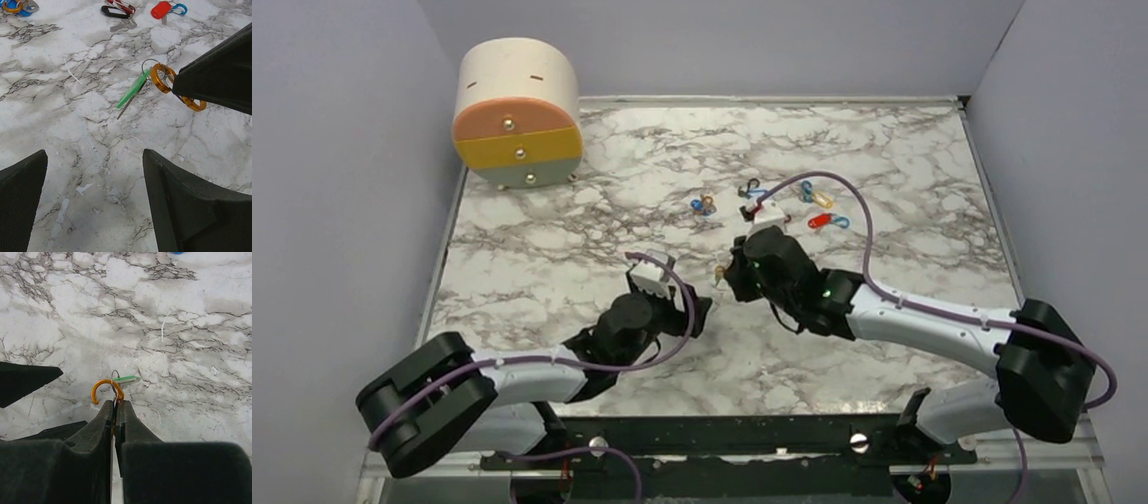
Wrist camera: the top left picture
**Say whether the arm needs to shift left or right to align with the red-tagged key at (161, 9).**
Right.

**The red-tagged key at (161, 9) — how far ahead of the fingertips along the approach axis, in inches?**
11.9 in.

